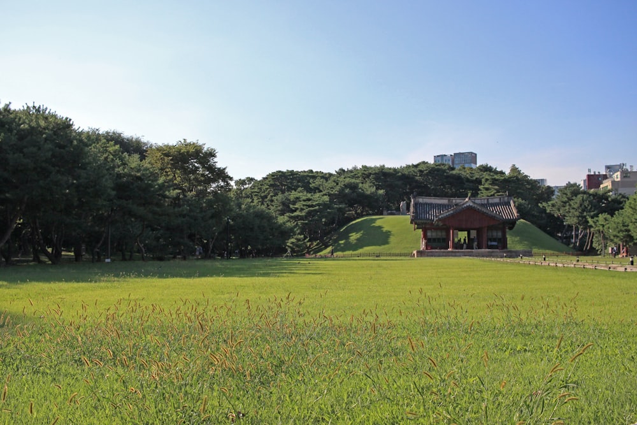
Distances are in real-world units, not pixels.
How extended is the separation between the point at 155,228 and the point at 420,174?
46642 millimetres

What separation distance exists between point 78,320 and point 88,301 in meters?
3.03

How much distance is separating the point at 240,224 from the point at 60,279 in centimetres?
3102

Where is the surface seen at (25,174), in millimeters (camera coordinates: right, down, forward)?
(-13943, -1817, 23234)

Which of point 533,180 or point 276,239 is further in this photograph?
point 533,180

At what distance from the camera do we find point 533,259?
113 feet

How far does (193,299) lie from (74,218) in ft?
77.0

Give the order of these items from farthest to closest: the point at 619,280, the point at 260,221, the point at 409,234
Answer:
the point at 409,234, the point at 260,221, the point at 619,280

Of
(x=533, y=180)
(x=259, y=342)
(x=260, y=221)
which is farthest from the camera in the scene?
(x=533, y=180)

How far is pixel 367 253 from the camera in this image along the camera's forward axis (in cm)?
5128

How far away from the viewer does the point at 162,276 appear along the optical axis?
18.0 m

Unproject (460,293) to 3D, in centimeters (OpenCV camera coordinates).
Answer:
(347, 198, 1197)

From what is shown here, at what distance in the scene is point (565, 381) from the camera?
15.1ft

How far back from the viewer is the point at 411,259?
38.6 meters

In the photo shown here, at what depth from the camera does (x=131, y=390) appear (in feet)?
13.8

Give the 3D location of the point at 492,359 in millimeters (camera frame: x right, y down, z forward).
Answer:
(1945, 1636, 5457)

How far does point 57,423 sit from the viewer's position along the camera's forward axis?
3.75 m

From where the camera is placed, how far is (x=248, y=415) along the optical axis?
3873 millimetres

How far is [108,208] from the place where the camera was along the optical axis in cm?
3122

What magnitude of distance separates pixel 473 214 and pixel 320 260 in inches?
699

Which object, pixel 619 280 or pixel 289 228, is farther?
pixel 289 228

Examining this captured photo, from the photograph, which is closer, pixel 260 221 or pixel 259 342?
pixel 259 342

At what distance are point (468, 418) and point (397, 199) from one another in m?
76.1
